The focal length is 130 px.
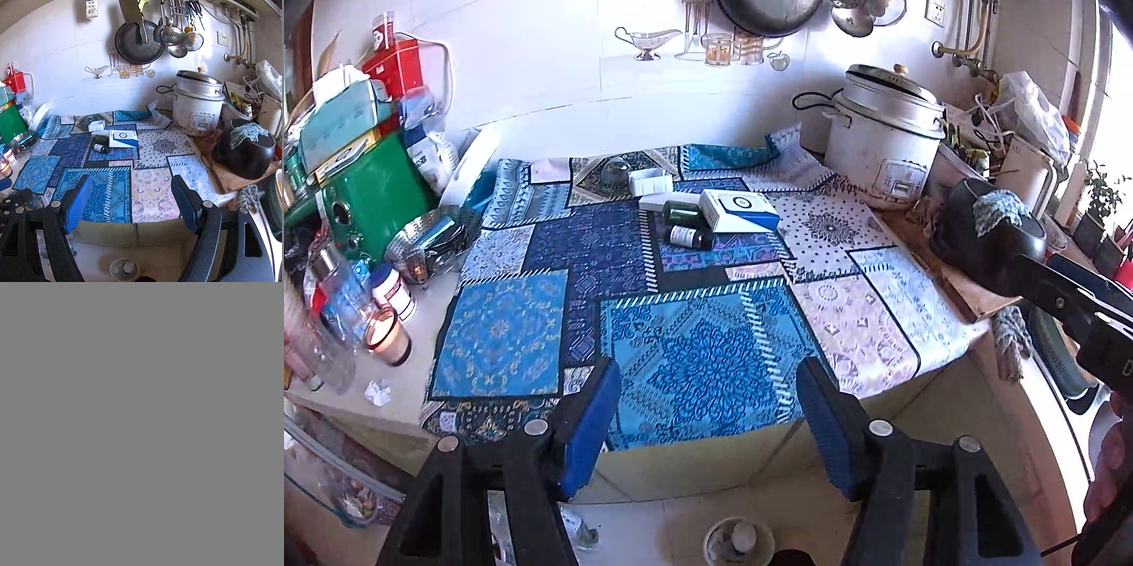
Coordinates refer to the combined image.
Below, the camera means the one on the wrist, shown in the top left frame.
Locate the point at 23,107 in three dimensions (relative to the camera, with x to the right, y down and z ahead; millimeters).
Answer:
(-614, -183, 488)

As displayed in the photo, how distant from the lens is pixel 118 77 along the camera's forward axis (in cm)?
63.5

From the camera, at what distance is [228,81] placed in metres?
0.65

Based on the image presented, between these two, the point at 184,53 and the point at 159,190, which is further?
the point at 184,53

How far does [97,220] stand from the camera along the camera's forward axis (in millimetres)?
311

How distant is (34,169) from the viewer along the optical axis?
0.42m

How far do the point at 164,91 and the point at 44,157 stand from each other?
0.69 m

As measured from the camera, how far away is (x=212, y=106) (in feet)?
1.56

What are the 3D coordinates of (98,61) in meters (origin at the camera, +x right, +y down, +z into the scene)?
(-0.211, -0.409, 0.572)

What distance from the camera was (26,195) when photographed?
0.12m

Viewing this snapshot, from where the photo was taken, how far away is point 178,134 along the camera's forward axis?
606mm

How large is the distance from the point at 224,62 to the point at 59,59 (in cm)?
95.0

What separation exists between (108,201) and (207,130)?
1.590 ft

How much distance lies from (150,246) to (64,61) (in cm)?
131.4

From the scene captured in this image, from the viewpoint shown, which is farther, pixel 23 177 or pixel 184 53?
pixel 184 53

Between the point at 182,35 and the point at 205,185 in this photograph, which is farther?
the point at 182,35

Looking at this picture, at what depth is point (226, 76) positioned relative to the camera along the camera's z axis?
0.63m
